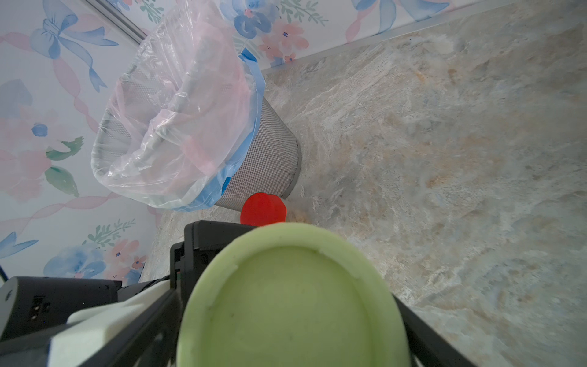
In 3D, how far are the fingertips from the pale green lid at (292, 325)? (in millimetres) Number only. 17
